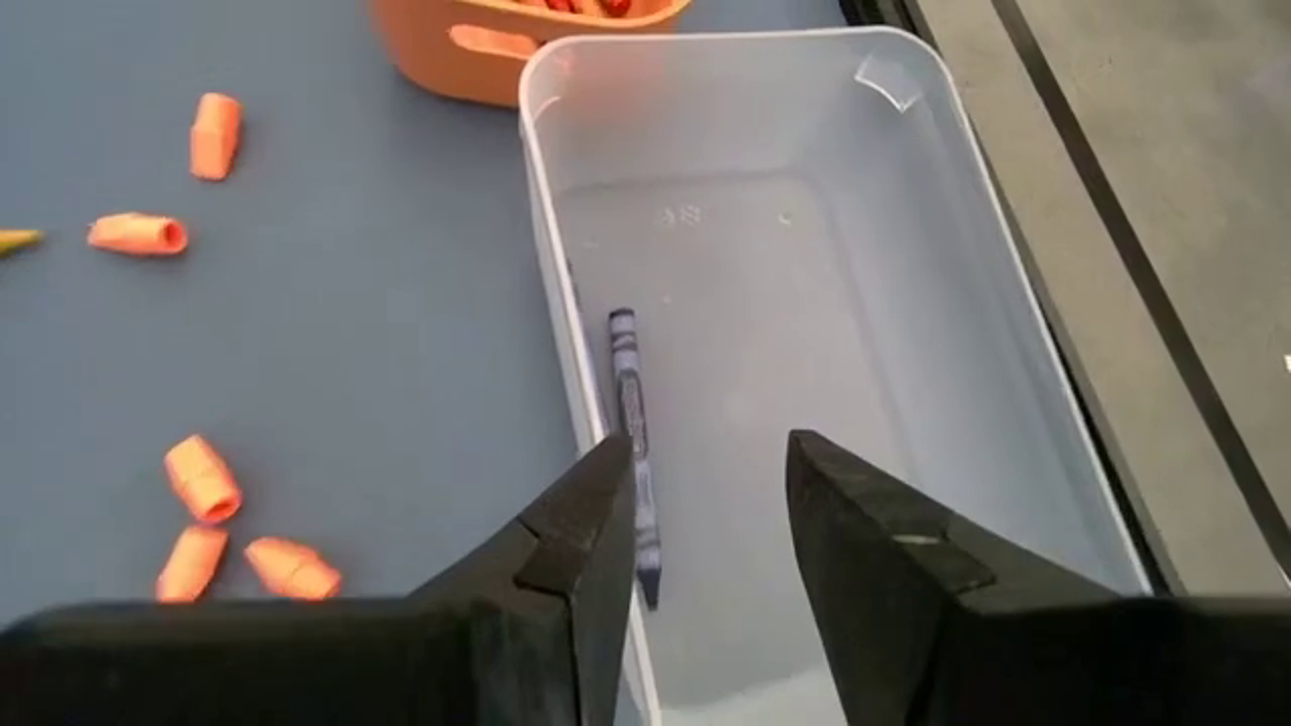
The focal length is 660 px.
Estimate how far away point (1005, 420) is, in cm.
18.7
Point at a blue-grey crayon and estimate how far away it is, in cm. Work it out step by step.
Position in the image: (626, 353)
Endpoints: (620, 309), (654, 607)
Apparent span = √((654 - 620)² + (607 - 309)²) = 300 px
Actual span ≈ 9.1 cm
Distance = focal length × actual span / apparent span = 660 × 9.1 / 300 = 20.0 cm
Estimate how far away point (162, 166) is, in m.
0.20
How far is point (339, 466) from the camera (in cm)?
18.7
